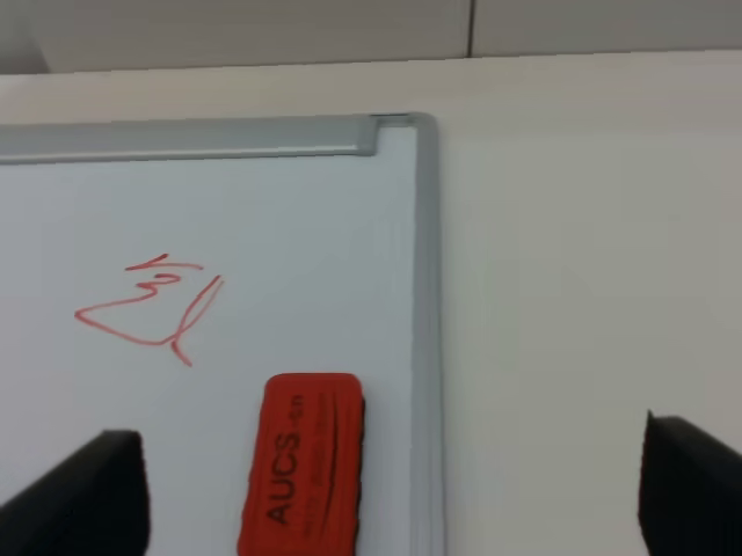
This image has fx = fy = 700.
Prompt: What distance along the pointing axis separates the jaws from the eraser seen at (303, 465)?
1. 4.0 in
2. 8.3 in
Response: 2

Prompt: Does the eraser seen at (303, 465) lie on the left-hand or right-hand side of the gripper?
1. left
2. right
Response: 1

